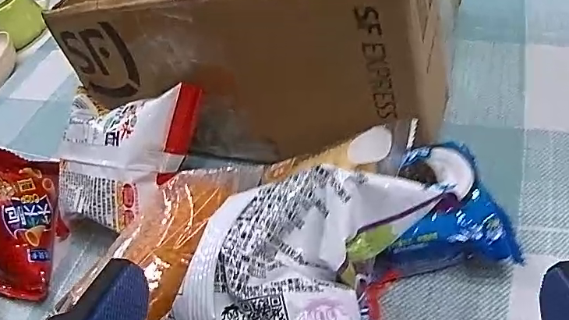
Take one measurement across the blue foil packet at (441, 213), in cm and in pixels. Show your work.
Real size ≈ 5.2 cm
Endpoints: (433, 145), (448, 267)
Apparent size = √((448 − 433)² + (267 − 145)²) = 123 px
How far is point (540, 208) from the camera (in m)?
0.207
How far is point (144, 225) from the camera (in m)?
0.185
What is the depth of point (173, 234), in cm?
18.3
